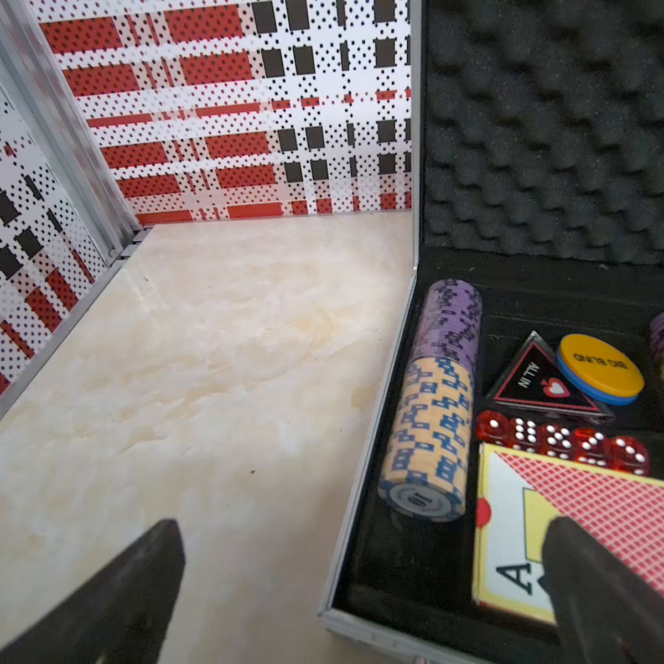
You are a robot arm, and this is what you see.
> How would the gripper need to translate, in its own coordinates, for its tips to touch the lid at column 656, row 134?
Right 155 mm, up 85 mm and forward 151 mm.
